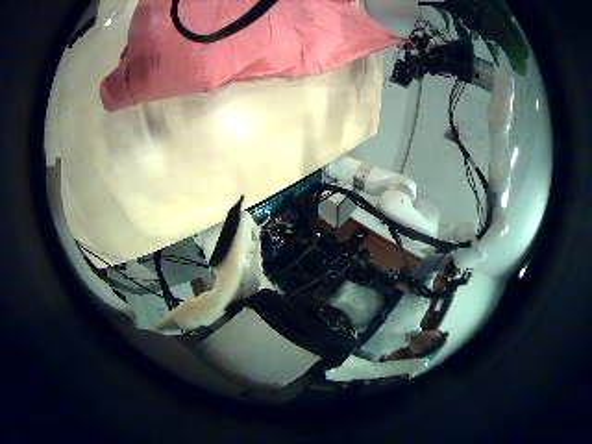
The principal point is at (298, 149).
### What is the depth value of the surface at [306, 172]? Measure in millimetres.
390 mm.

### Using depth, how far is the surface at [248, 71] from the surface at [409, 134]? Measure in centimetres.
120.6 cm.

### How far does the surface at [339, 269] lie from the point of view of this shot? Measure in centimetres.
23.9 cm.

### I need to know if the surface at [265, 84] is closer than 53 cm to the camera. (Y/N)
Y.

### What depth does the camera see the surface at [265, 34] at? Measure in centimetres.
16.5 cm.

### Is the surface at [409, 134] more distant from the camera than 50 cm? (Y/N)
Y.

